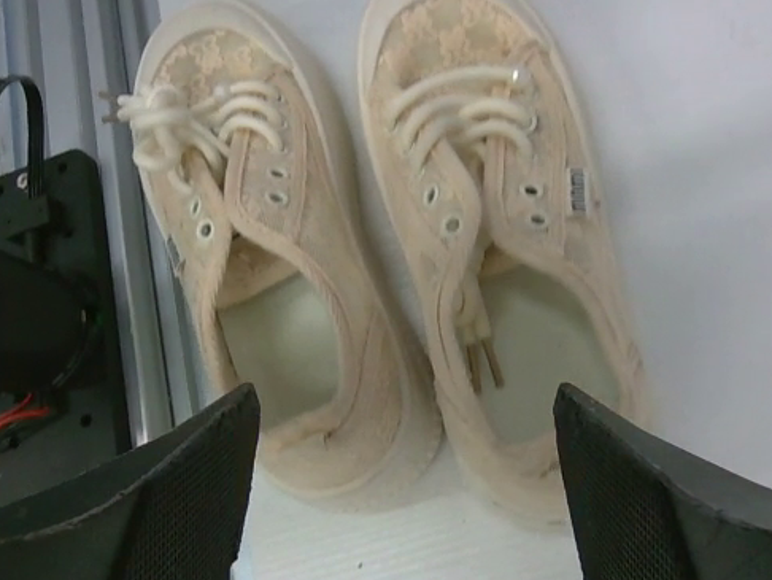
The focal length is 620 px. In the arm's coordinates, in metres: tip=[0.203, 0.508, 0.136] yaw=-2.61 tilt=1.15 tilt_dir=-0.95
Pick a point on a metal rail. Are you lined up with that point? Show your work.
Metal rail: at (131, 332)
Spot straight below the gripper: (440, 428)
Offset right in the image: about -0.164 m
Offset up in the image: about 0.057 m
Image right, in the arm's axes = (cos(yaw), sin(yaw)) = (cos(-2.61), sin(-2.61)) = (-0.862, -0.507)
Image up, in the arm's axes = (-sin(yaw), cos(yaw)) = (0.507, -0.862)
Move = offset right * image right + offset up * image up = -0.164 * (-0.862, -0.507) + 0.057 * (0.507, -0.862) = (0.170, 0.034) m
Target = tip + move = (0.203, 0.508) + (0.170, 0.034) = (0.373, 0.542) m
Distance to move = sqrt(0.170^2 + 0.034^2) = 0.173 m
Lined up (within 0.02 m)? 0.173 >= 0.02, so no
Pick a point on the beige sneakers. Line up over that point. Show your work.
Beige sneakers: at (502, 251)
Spot straight below the gripper: (440, 428)
Offset right in the image: about 0.023 m
Offset up in the image: about 0.059 m
Image right, in the arm's axes = (cos(yaw), sin(yaw)) = (cos(-2.61), sin(-2.61)) = (-0.862, -0.507)
Image up, in the arm's axes = (-sin(yaw), cos(yaw)) = (0.507, -0.862)
Move = offset right * image right + offset up * image up = 0.023 * (-0.862, -0.507) + 0.059 * (0.507, -0.862) = (0.010, -0.063) m
Target = tip + move = (0.203, 0.508) + (0.010, -0.063) = (0.213, 0.445) m
Distance to move = sqrt(0.010^2 + (-0.063)^2) = 0.064 m
Lined up before moving (within 0.02 m)? 0.064 >= 0.02, so no
